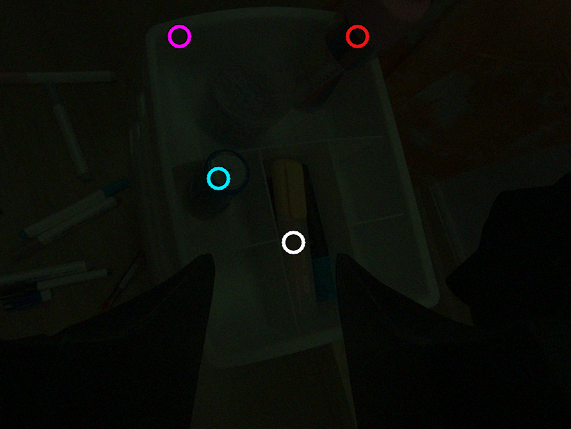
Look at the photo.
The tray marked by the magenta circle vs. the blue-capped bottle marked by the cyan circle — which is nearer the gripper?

The blue-capped bottle

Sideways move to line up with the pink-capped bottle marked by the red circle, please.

Right by 5.2 cm

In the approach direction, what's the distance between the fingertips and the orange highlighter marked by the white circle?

6.4 cm

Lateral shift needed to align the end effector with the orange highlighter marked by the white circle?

Right by 1.1 cm

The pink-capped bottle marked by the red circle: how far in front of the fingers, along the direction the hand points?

15.3 cm

